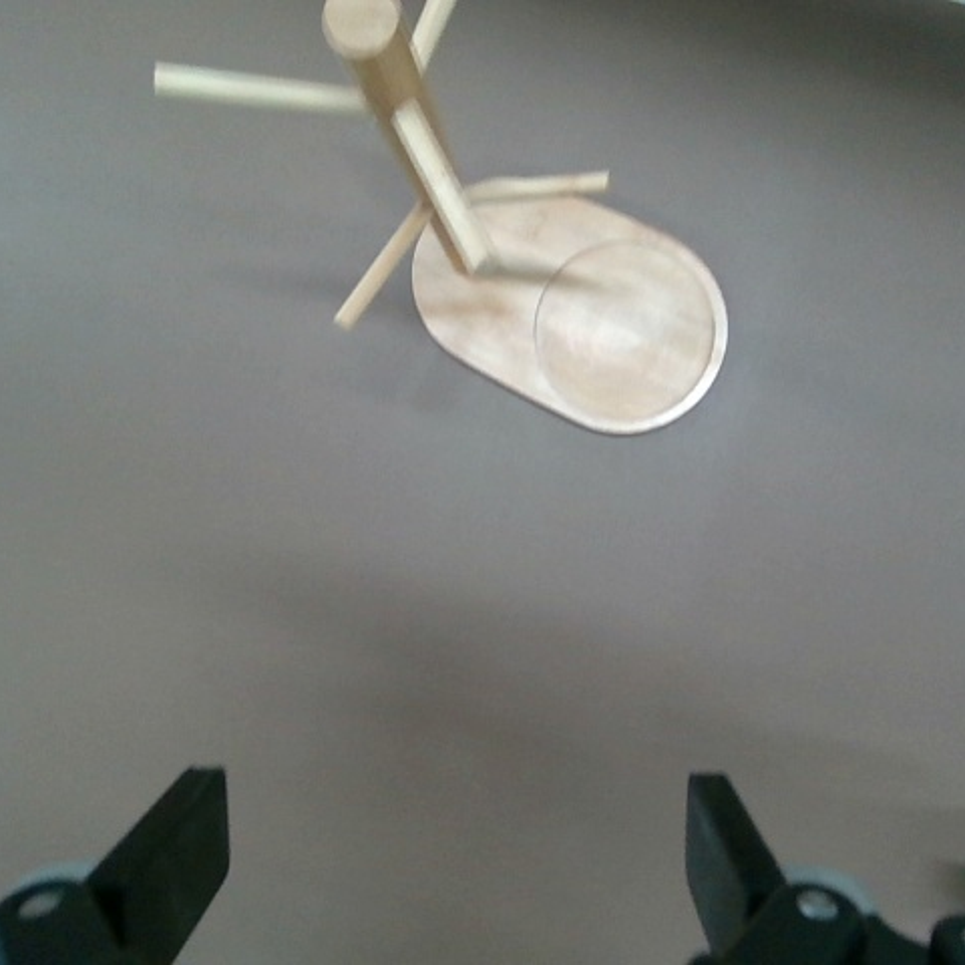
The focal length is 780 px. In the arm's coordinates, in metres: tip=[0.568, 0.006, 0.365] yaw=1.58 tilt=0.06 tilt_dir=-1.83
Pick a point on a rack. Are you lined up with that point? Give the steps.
Rack: at (586, 312)
Spot straight below the gripper: (529, 543)
Error right in the image ~ 0.040 m
Error up in the image ~ 0.156 m
Image right, in the arm's axes = (cos(yaw), sin(yaw)) = (cos(1.58), sin(1.58)) = (-0.009, 1.000)
Image up, in the arm's axes = (-sin(yaw), cos(yaw)) = (-1.000, -0.009)
Move = error right * image right + error up * image up = 0.040 * (-0.009, 1.000) + 0.156 * (-1.000, -0.009) = (-0.156, 0.039) m
Target = tip + move = (0.568, 0.006) + (-0.156, 0.039) = (0.412, 0.045) m
Length of the move = sqrt((-0.156)**2 + 0.039**2) = 0.161 m
Lined up (within 0.02 m)? 0.161 >= 0.02, so no
